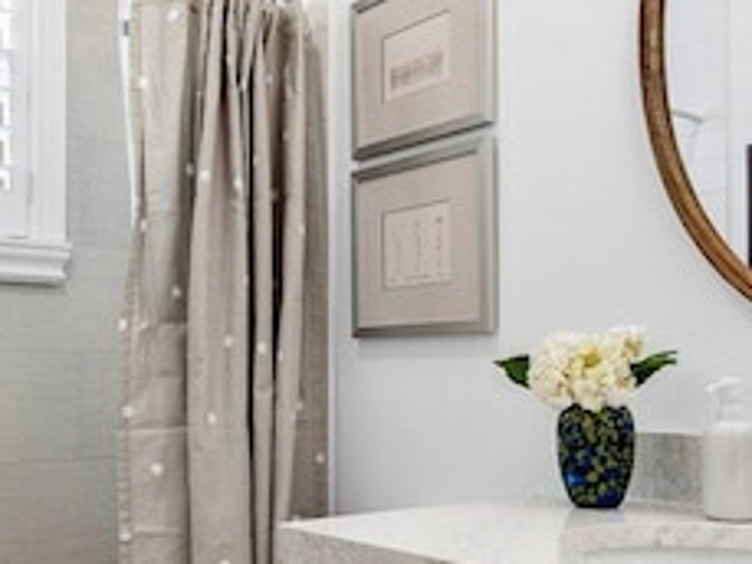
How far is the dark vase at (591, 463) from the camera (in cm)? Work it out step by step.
Opposite edges: (597, 408), (597, 510)
Real span: about 14.4 cm
Apparent span = 510 - 408 = 102 px
Focal length: about 1000 px
Depth = focal length * real span / apparent span = 1000 * 14.4 / 102 = 141.2 cm
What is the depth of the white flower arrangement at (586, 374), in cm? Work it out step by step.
Opposite edges: (500, 373), (678, 358)
Real span: about 24.9 cm
Apparent span = sqrt((678 - 500)^2 + (373 - 358)^2) = 179 px
Depth = focal length * real span / apparent span = 1000 * 24.9 / 179 = 139.1 cm
